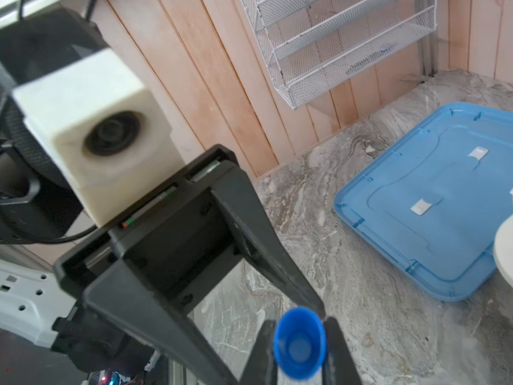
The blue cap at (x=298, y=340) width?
1.4 centimetres
